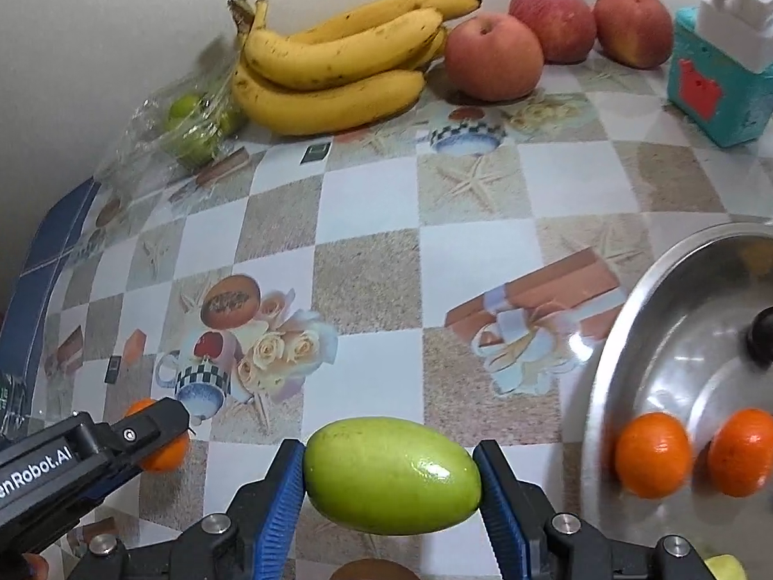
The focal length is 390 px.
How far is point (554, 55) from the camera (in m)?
0.23
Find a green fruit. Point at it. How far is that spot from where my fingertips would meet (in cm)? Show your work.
Where the fingertips would meet: at (389, 456), depth: about 12.9 cm
Green fruit: at (391, 475), depth: about 10.1 cm
Ahead = object depth - fingertip depth = 10.1 - 12.9 = -2.8 cm
Right of the fingertips: about 0.0 cm
Down from the fingertips: about -0.3 cm
Straight-line distance = sqrt(ahead^2 + right^2 + down^2) = sqrt((-2.8)^2 + 0.0^2 + (-0.3)^2) = 2.8 cm
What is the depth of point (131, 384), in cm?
26.1
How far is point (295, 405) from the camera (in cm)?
21.1
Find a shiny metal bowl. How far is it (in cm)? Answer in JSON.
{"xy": [632, 318], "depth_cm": 14.1}
